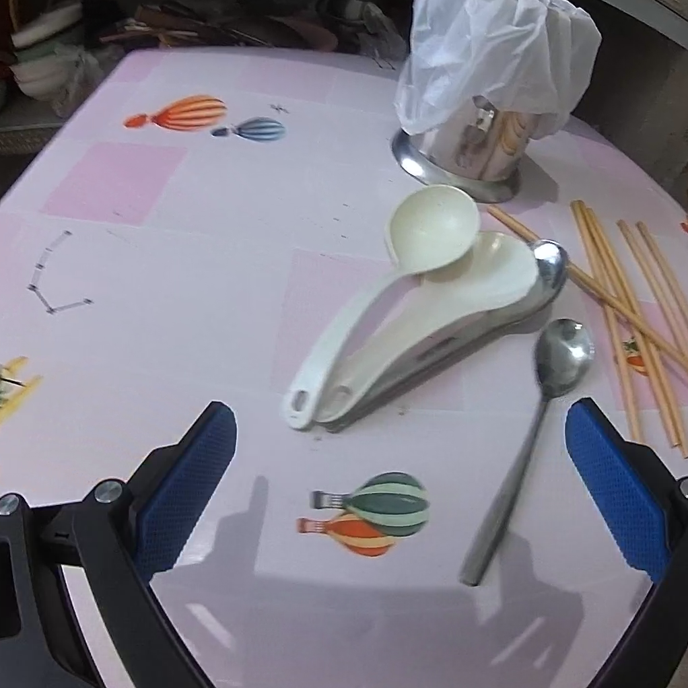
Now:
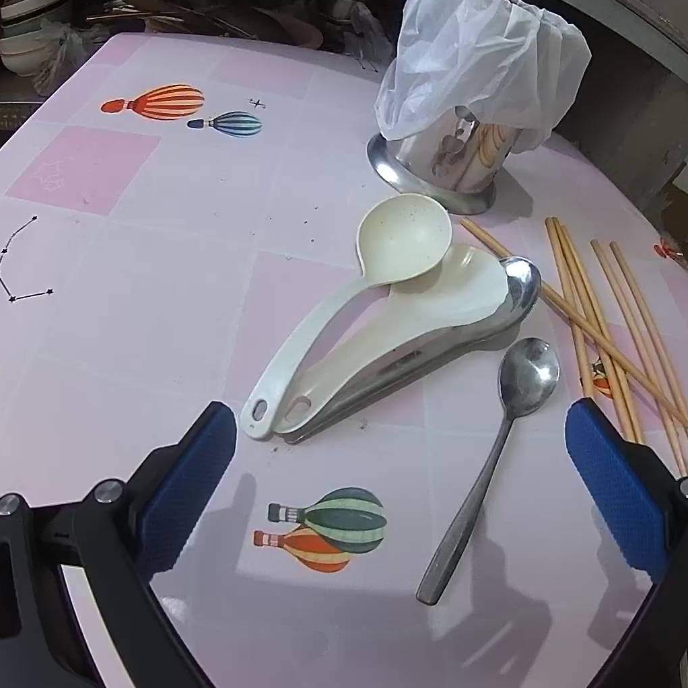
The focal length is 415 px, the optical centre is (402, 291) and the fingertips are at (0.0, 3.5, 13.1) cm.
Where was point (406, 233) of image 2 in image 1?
[436, 223]
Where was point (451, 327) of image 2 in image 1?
[484, 312]
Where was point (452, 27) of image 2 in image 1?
[462, 20]
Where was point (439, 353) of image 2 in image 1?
[475, 337]
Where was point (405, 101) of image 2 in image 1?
[424, 96]
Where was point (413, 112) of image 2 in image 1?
[432, 106]
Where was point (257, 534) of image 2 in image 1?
[301, 521]
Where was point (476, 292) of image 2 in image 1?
[506, 277]
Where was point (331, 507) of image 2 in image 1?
[374, 492]
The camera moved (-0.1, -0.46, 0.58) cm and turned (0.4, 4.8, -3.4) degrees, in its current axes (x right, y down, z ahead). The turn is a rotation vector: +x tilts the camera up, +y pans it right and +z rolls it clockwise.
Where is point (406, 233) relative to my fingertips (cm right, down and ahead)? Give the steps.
Match in image 1: (436, 223)
Lens distortion: small
Corrected for the turn = (436, 223) rotated by (-0.4, -4.8, 3.4) degrees = (405, 227)
Parallax in y = 227 - 233 = -6 px, too small to triangulate
Depth by eye ~ 25.2 cm
Right of the camera = (x - centre x) * depth / focal length = (406 - 402) * 25.2 / 415 = 0.2 cm
Down from the camera = (y - centre y) * depth / focal length = (233 - 291) * 25.2 / 415 = -3.5 cm
From the fingertips = (right, down, depth) - fingertips = (0.2, -3.5, 25.2) - (0.0, 3.5, 13.1) = (0.2, -7.0, 12.1) cm
Between the fingers? no
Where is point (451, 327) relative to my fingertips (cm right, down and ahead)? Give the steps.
Match in image 1: (484, 312)
Lens distortion: small
Corrected for the turn = (484, 312) rotated by (-0.4, -4.8, 3.4) degrees = (447, 318)
Parallax in y = 318 - 327 = -9 px, too small to triangulate
Depth by eye ~ 22.0 cm
Right of the camera = (x - centre x) * depth / focal length = (451 - 402) * 22.0 / 415 = 2.6 cm
Down from the camera = (y - centre y) * depth / focal length = (327 - 291) * 22.0 / 415 = 1.9 cm
From the fingertips = (right, down, depth) - fingertips = (2.6, 1.9, 22.0) - (0.0, 3.5, 13.1) = (2.6, -1.6, 8.9) cm
Between the fingers? no
